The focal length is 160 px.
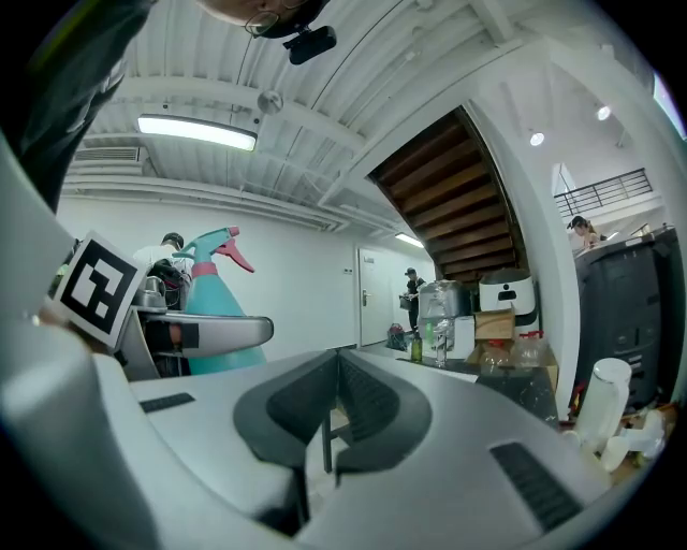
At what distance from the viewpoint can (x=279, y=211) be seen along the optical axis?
2252 millimetres

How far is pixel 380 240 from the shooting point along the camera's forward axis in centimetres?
381.8

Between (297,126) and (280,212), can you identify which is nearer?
(297,126)

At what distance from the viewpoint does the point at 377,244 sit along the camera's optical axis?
3.721 metres

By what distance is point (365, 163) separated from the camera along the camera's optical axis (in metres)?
1.590

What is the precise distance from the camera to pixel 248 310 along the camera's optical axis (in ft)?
6.793

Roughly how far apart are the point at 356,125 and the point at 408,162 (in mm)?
698

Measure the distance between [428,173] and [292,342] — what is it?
2886mm

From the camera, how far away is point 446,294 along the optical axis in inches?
65.30

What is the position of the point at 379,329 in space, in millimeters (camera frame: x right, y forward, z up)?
(796, 3293, -1222)

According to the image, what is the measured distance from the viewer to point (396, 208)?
6.811 feet

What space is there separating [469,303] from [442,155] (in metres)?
1.802

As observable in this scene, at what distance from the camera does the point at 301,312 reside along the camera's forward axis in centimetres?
248.8

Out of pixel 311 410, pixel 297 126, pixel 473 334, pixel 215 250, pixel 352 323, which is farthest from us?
pixel 352 323

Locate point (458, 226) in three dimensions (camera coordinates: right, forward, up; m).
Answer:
(1.536, 1.834, 0.595)

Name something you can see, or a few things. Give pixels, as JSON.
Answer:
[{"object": "spray bottle", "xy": [220, 295]}]

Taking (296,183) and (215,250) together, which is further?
(296,183)

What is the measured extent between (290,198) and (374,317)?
8.994 ft
